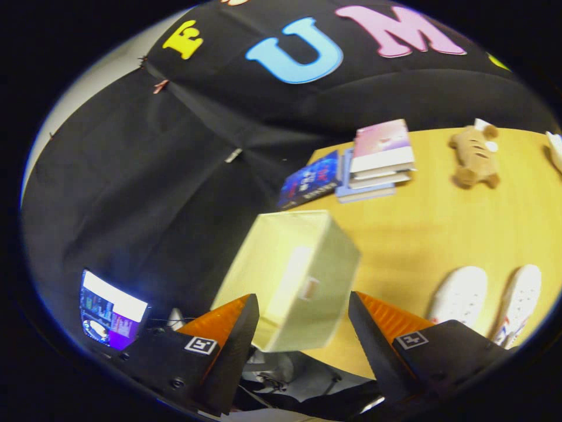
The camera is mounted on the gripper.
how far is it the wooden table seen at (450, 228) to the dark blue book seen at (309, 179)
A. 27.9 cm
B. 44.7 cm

B. 44.7 cm

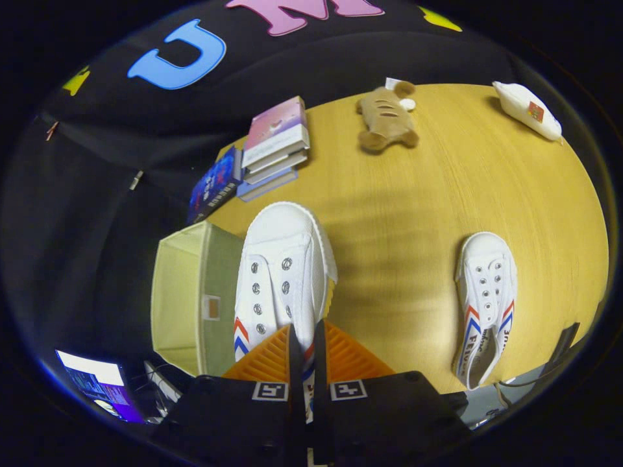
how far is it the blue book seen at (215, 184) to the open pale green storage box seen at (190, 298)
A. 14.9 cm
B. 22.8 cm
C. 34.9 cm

C. 34.9 cm

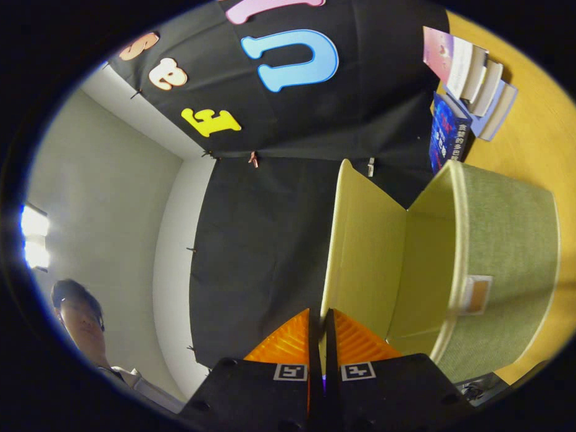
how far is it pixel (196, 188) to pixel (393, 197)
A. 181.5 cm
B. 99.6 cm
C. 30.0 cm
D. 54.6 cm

A. 181.5 cm

